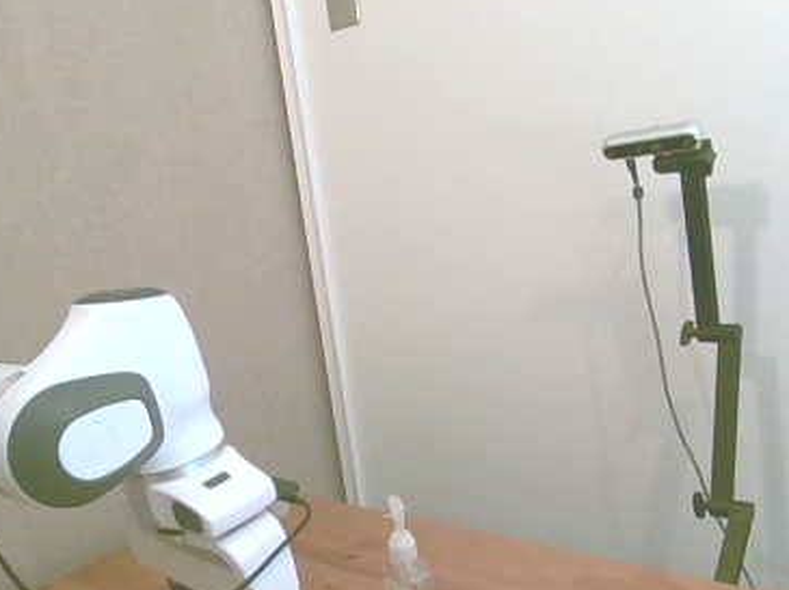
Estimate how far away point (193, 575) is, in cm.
70.0
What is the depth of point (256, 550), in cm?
62.6
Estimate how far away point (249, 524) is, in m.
0.634
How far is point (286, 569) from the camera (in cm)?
64.3
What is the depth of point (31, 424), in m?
0.542
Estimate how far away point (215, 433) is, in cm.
65.8
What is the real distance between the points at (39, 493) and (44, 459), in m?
0.026
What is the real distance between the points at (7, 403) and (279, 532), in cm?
21.1
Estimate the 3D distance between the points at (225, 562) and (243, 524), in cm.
4.2
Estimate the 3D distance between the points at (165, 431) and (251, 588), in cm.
13.2
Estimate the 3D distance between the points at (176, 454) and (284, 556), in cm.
11.1
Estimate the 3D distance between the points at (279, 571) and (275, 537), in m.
0.026
